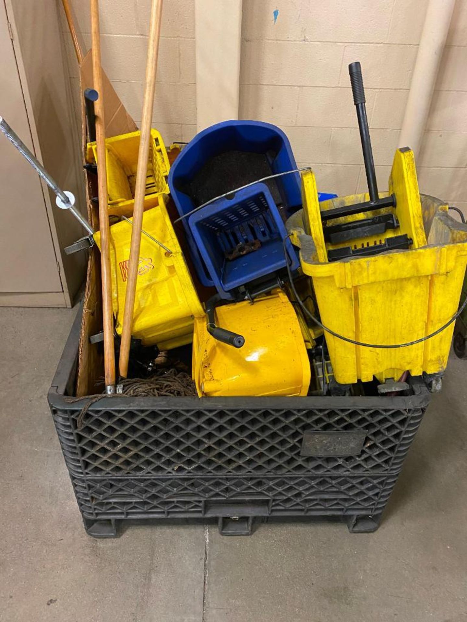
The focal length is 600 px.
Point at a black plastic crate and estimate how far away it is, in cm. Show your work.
Position in the image: (232, 453)
Edges: (64, 453), (403, 456)
Span in the image = √((403 − 64)² + (456 − 453)²) = 339 px
Actual span ≈ 94.5 cm
Distance = focal length × actual span / span in the image = 600 × 94.5 / 339 = 167.3 cm
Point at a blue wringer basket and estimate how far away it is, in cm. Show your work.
Position in the image: (241, 237)
Edges: (223, 297), (259, 183)
Span in the image = √((259 − 223)² + (297 − 183)²) = 120 px
Actual span ≈ 35.6 cm
Distance = focal length × actual span / span in the image = 600 × 35.6 / 120 = 178.0 cm
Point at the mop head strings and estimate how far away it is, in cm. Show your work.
Position in the image: (145, 390)
Edges: (66, 401), (191, 379)
Span in the image = √((191 − 66)² + (401 − 379)²) = 127 px
Actual span ≈ 37.1 cm
Distance = focal length × actual span / span in the image = 600 × 37.1 / 127 = 175.3 cm
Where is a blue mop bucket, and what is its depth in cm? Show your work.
Position in the image: (225, 145)
Edges: (186, 236), (274, 125)
Span in the image = √((274 − 186)² + (236 − 125)²) = 142 px
Actual span ≈ 42.9 cm
Distance = focal length × actual span / span in the image = 600 × 42.9 / 142 = 181.3 cm
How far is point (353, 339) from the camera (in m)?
1.548
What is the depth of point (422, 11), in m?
2.288
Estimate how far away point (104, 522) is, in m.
1.854
